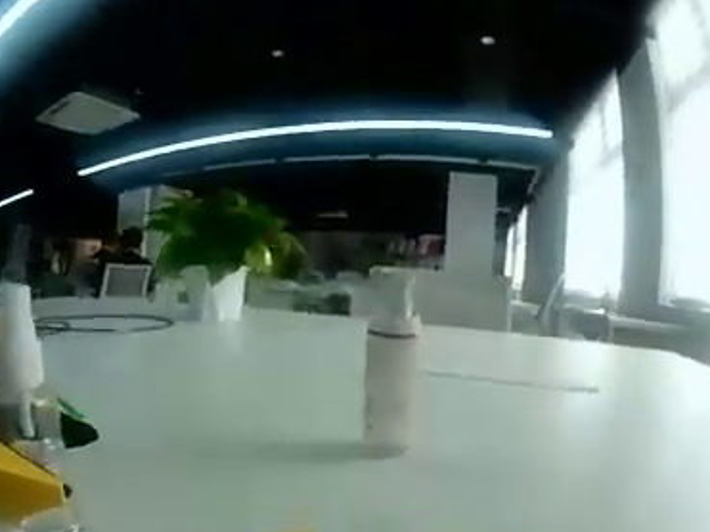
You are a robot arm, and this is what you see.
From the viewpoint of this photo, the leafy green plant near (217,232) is 85 cm away.
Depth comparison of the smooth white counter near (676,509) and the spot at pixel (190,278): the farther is the spot at pixel (190,278).
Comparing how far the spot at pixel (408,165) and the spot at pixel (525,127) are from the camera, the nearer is the spot at pixel (525,127).
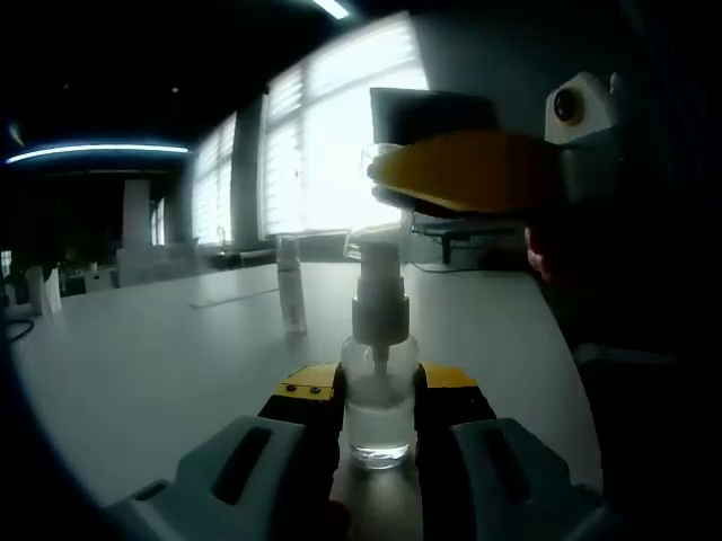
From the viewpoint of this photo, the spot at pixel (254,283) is 67 cm away.
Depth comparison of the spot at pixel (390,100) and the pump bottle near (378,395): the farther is the spot at pixel (390,100).
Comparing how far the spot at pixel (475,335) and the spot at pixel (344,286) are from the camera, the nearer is the spot at pixel (475,335).
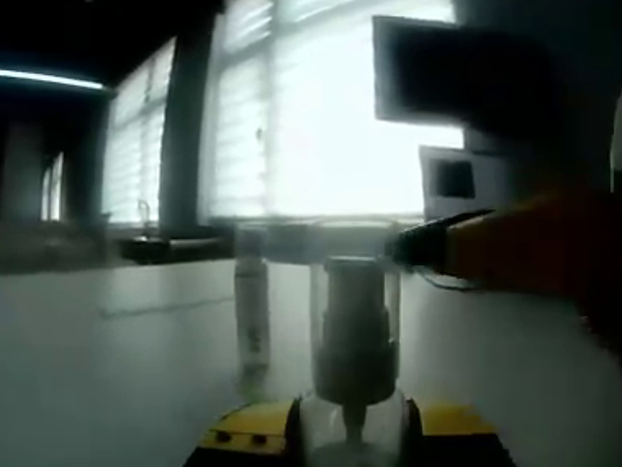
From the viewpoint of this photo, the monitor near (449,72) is 90 cm away.
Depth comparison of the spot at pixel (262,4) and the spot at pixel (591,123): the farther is the spot at pixel (262,4).
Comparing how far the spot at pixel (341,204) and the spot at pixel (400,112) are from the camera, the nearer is the spot at pixel (400,112).
